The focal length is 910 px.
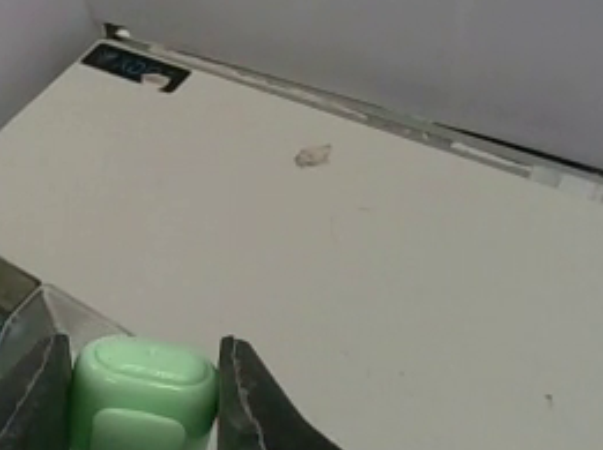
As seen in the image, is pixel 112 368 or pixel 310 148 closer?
pixel 112 368

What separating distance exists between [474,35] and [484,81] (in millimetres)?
42

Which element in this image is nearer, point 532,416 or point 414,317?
point 532,416

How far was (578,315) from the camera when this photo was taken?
0.610 metres

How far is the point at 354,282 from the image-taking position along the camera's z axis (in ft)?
2.098

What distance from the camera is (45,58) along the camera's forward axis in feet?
2.834

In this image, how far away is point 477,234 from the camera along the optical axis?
2.171 feet

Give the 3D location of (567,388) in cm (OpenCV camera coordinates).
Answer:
(16.0, 10.1, 57.2)

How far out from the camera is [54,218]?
704 mm

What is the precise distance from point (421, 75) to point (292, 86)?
119 mm

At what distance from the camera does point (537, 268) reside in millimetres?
637

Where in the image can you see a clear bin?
(5, 310)

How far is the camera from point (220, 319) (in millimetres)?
625

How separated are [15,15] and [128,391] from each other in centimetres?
75.0

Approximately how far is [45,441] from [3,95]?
77.9 centimetres

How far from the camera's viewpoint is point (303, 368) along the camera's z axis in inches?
23.39

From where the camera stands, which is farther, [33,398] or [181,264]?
[181,264]

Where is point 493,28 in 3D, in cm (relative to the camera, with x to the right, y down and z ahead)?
(13.5, -14.0, 67.9)
